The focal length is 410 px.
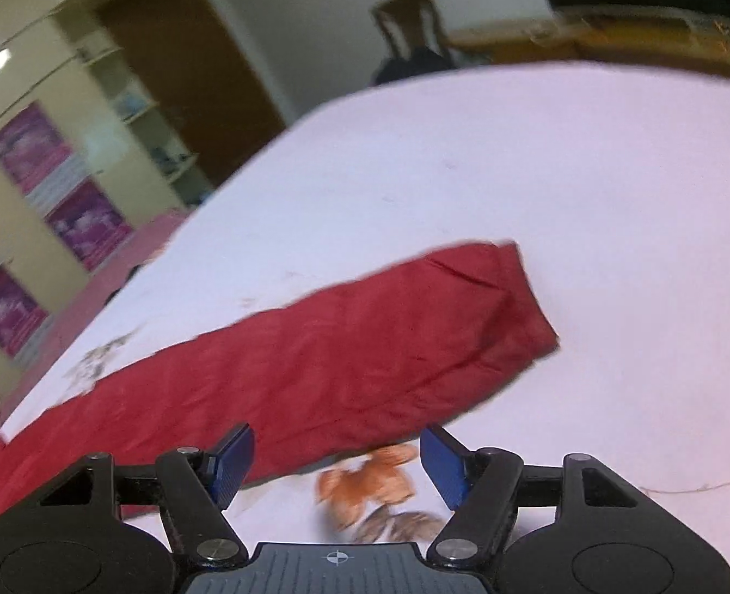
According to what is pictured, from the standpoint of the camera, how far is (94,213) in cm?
202.5

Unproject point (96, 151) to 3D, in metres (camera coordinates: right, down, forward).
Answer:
(-1.578, -0.925, 1.932)

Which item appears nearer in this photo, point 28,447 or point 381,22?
point 28,447

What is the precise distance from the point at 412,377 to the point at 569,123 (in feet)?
1.11

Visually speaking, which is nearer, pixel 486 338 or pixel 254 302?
pixel 486 338

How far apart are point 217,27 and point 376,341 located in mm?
3310

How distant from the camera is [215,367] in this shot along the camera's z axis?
0.30m

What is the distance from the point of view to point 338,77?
261.2 cm

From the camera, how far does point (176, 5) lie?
7.278ft

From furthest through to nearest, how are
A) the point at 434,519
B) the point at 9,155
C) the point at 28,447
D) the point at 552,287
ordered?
the point at 9,155 → the point at 28,447 → the point at 552,287 → the point at 434,519

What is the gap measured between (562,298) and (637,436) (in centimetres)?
9.9

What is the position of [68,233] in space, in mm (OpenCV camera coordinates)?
(-1747, -429, 1933)

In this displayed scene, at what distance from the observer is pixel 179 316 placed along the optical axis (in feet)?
1.31

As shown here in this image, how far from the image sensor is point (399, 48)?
1968 millimetres

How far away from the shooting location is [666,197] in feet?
0.78

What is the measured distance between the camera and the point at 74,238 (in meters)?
1.97

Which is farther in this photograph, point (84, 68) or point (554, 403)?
point (84, 68)

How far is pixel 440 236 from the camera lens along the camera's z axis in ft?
1.04

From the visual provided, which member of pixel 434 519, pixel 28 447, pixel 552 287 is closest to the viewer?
pixel 434 519

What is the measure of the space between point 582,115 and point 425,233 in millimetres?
252

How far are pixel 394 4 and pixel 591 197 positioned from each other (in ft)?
7.10

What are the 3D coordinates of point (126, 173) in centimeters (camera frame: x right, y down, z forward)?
(-144.5, -79.9, 210.7)

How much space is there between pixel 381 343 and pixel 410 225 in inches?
5.16
